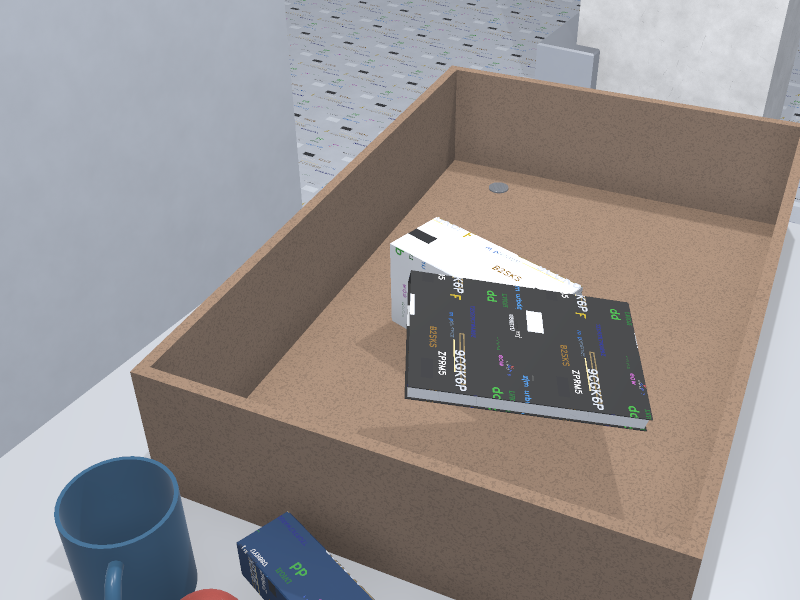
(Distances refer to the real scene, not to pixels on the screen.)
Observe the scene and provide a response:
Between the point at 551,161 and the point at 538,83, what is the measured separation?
96mm

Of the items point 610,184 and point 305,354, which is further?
point 610,184

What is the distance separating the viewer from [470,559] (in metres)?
0.627

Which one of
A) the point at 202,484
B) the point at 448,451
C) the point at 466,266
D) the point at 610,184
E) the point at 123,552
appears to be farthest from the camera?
the point at 610,184

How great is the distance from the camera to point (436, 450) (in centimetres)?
77.1

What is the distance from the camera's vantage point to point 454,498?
1.967ft

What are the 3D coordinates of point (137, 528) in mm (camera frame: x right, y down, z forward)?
(-191, 166, 690)

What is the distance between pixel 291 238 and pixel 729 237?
1.600ft

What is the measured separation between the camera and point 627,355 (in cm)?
73.2

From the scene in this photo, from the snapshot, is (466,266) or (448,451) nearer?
(448,451)

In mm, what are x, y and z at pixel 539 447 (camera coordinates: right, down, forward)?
(113, 120, 772)

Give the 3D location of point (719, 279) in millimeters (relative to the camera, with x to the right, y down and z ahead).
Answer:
(322, -21, 958)

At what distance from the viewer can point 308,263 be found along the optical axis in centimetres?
87.1

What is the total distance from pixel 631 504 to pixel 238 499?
296 mm

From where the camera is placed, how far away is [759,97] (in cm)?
206.2

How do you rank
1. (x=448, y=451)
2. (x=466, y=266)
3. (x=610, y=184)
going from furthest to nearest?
(x=610, y=184), (x=466, y=266), (x=448, y=451)

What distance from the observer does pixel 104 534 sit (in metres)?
0.677

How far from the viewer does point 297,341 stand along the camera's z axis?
0.887 metres

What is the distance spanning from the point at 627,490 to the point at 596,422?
0.252ft

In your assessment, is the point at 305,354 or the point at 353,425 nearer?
the point at 353,425

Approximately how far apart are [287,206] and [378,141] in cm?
50.2

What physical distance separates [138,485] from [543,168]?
645 millimetres

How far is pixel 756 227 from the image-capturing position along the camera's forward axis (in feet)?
3.397
